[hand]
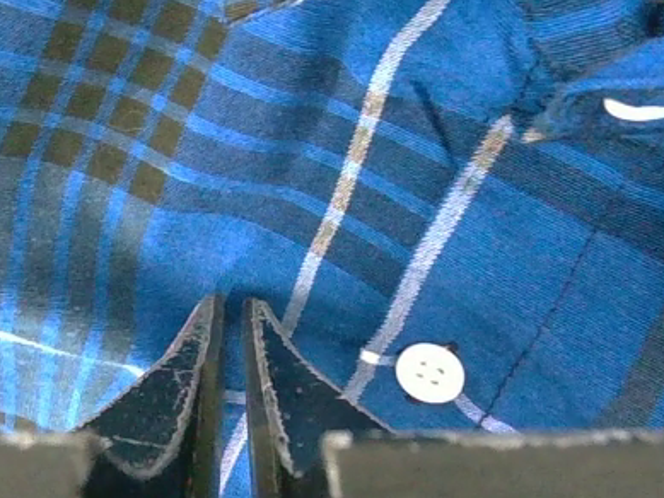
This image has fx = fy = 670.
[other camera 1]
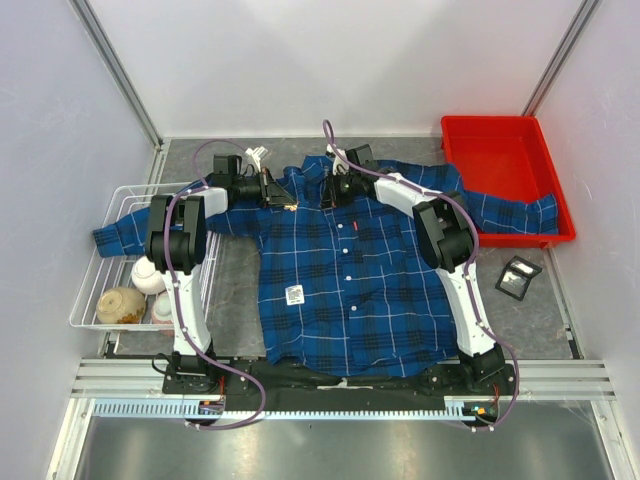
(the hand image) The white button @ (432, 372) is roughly 13 mm across.
